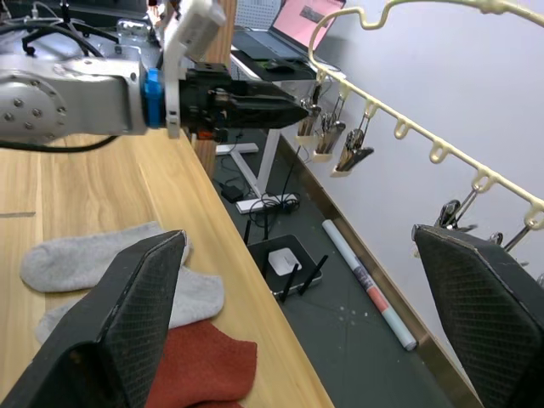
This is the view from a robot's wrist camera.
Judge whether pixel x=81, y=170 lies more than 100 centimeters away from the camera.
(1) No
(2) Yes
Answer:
1
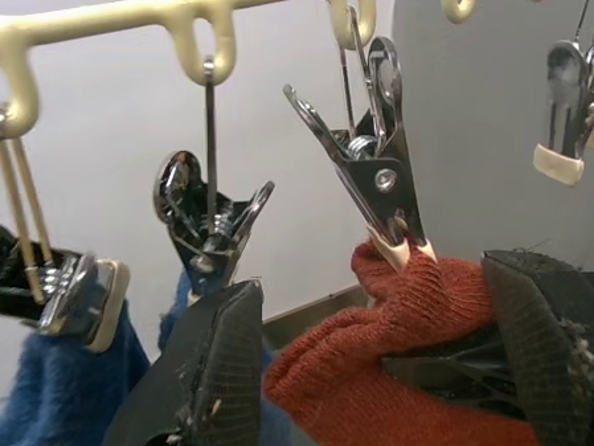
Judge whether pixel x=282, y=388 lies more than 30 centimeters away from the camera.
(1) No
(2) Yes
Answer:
1
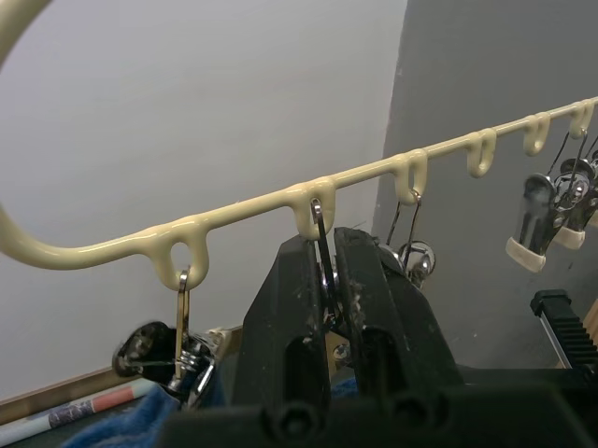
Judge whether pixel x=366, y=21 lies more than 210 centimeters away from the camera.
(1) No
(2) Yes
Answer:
1
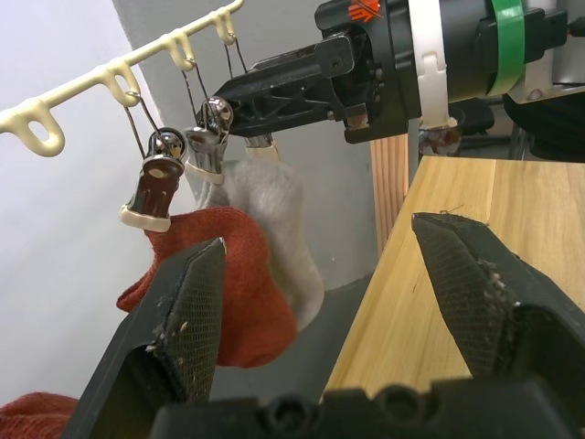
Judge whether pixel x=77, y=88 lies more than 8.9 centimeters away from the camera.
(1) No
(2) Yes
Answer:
2
